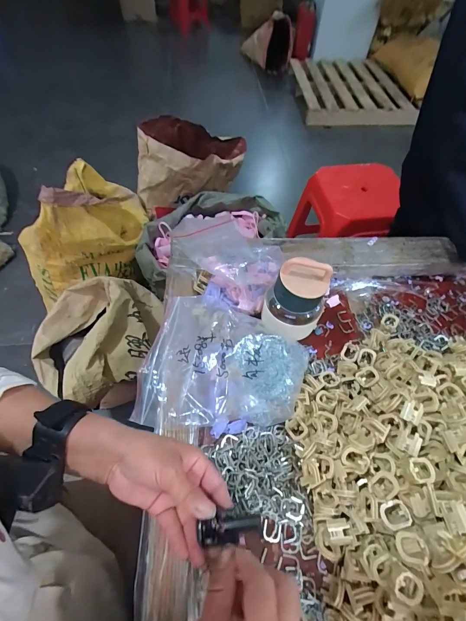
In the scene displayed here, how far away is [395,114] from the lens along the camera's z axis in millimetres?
1983

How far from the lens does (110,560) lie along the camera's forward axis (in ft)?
1.085

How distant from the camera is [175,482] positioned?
0.250m

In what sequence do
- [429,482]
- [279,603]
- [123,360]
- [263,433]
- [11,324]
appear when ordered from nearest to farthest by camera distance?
[279,603], [429,482], [263,433], [123,360], [11,324]

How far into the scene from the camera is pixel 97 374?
606 millimetres

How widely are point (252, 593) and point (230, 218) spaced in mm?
885

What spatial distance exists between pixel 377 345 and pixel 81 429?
0.372m

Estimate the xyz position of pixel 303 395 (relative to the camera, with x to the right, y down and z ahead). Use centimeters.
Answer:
(8.6, 10.3, 36.2)

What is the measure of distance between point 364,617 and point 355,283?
39.1cm

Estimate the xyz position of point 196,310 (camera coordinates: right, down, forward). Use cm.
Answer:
(-5.2, 0.0, 41.9)

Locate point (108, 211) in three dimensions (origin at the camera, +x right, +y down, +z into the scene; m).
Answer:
(-0.344, -0.274, 0.820)

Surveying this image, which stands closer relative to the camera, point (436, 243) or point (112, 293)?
point (436, 243)

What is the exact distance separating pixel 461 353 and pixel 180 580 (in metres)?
0.427

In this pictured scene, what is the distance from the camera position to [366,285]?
0.481 meters

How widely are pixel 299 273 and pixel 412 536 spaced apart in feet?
0.875

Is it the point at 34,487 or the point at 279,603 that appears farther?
the point at 34,487

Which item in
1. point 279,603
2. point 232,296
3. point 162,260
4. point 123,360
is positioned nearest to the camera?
point 279,603

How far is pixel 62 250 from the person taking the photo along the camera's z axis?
0.753m

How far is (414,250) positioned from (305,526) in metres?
0.430

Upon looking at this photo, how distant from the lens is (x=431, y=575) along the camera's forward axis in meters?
0.242

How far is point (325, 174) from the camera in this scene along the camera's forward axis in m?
0.996

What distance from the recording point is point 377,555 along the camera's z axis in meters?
0.261

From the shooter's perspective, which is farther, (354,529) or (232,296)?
(232,296)
